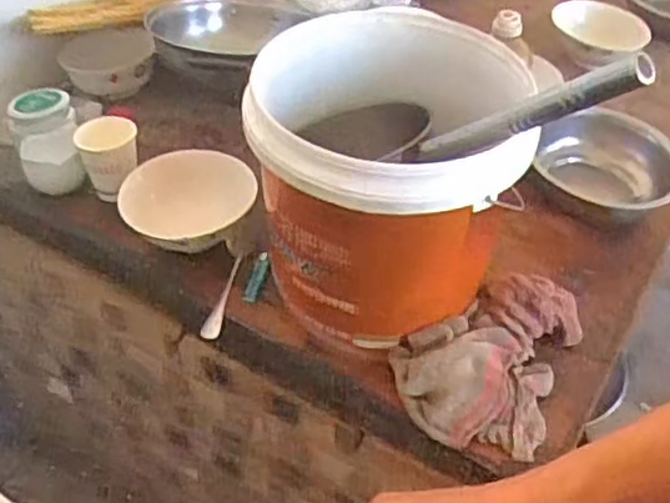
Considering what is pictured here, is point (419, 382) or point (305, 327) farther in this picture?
point (305, 327)

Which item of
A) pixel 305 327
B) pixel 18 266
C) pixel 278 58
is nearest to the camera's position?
pixel 278 58

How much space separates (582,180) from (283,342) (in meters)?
0.446

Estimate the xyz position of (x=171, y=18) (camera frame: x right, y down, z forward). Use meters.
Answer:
(-0.257, -0.366, 1.210)

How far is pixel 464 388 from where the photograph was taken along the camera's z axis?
0.748 m

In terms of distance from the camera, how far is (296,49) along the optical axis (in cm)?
74.2

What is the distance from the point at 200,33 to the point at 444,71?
535 millimetres

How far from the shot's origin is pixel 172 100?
3.557ft

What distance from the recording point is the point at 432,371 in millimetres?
745

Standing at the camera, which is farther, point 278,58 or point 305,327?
point 305,327

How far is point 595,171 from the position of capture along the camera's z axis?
102.0 centimetres

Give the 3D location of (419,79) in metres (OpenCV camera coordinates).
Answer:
(0.090, -0.183, 0.819)

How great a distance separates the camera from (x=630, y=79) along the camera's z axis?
521 mm

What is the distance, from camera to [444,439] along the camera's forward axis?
0.747 m

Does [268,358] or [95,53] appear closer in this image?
[268,358]

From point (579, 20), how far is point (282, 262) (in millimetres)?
642

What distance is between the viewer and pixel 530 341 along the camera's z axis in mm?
792

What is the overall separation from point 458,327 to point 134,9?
748 millimetres

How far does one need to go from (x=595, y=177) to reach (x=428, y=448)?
446 millimetres

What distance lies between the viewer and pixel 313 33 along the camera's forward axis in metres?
0.730

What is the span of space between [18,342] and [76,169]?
0.377m

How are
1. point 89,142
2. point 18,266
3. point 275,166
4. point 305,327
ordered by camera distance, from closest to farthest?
point 275,166 → point 305,327 → point 89,142 → point 18,266

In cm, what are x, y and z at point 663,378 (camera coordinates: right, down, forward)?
(68.6, 26.5, 165.2)
